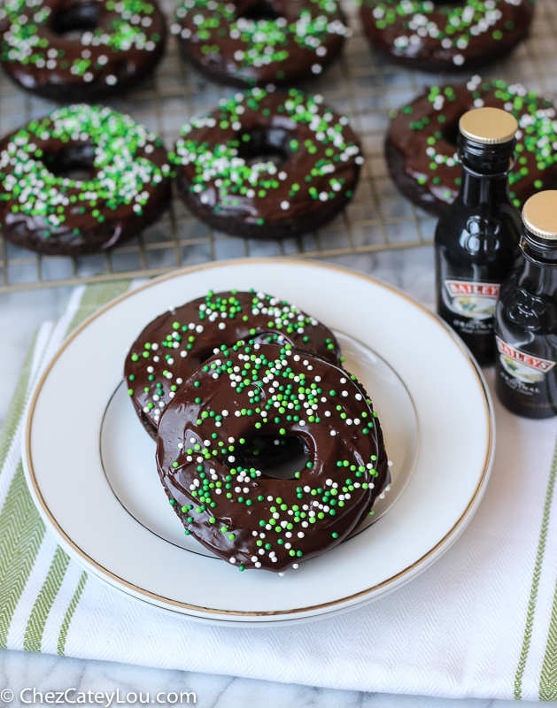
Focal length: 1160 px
What length does the dark glass bottle at pixel 479,230 have in inches? Roughly is fine. Digits only.
4
Looking at the white ceramic plate at pixel 134,504, how wide is it in inches? Roughly is fine. Digits only.
8
Could you work out the distance between the gold bottle cap at pixel 488,126 and the dark glass bottle at pixel 479,230 in inches? Roughly is fine. Digits only.
2
At what distance from the camera does the dark glass bottle at pixel 479,230 appear in inches? Roughly is fine. Digits only.
19
Could you estimate how far the gold bottle cap at pixel 488,126 is from the camera in inches? Roughly is fine. Digits only.
18
If you measured the gold bottle cap at pixel 488,126 with a tape, what would you get along its longest side in inches? Roughly is fine. Digits only.
1
